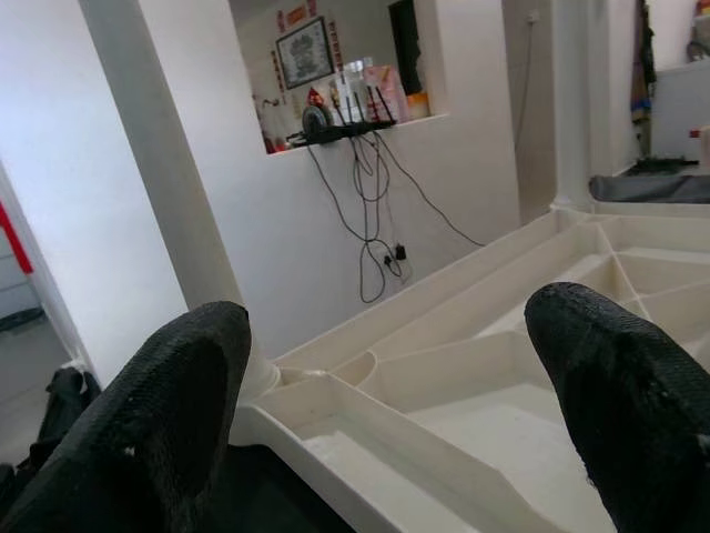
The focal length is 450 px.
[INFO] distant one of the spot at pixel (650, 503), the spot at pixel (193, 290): the spot at pixel (193, 290)
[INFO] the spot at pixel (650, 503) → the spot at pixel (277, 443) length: 25.7 cm
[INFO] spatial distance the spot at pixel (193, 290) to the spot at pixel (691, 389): 29.6 cm
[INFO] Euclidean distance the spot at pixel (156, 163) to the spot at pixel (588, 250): 47.9 cm
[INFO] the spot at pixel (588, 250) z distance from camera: 53.4 cm
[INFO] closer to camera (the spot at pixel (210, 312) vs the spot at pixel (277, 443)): the spot at pixel (210, 312)
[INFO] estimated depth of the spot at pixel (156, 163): 28.6 cm
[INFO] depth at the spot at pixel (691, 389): 6.1 cm
